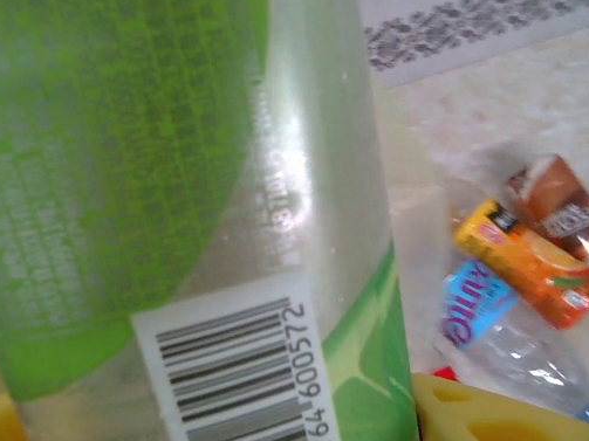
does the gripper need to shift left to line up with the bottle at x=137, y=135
Yes.

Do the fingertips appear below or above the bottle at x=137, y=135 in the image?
Below.

